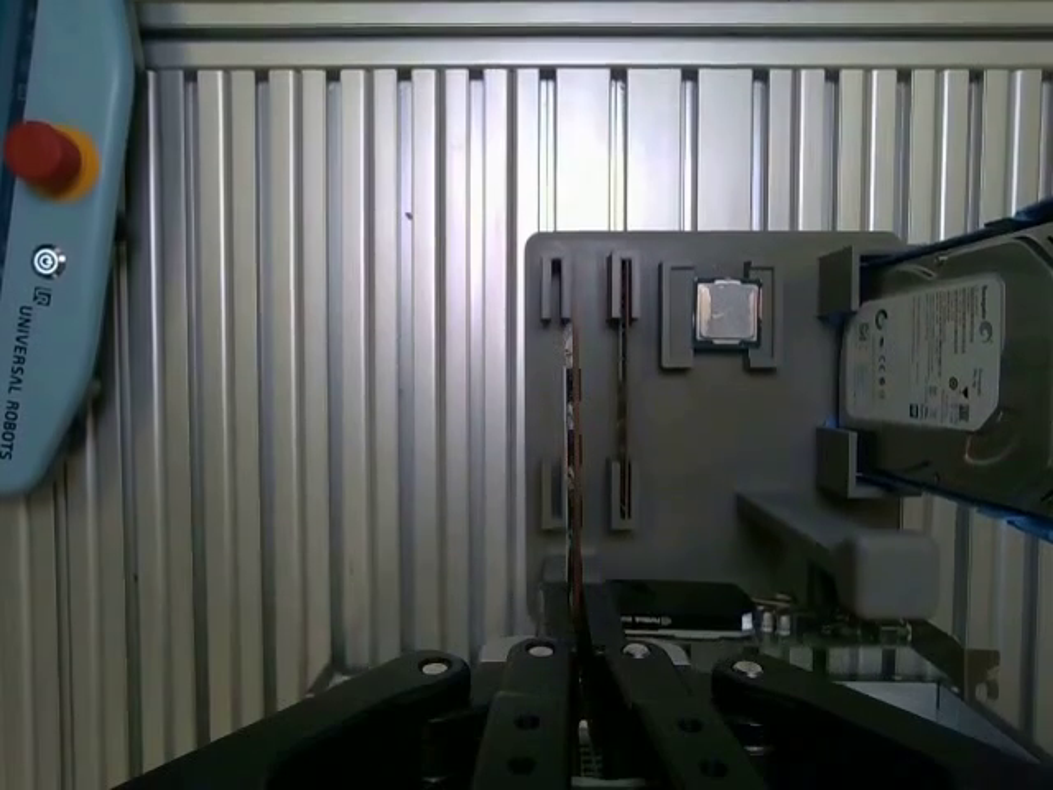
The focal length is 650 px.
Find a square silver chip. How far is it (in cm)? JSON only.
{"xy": [726, 303], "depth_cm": 34.2}
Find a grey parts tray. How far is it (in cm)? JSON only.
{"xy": [726, 420], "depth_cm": 35.6}
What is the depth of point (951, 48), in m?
0.353
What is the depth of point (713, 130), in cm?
35.6
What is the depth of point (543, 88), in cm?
35.9
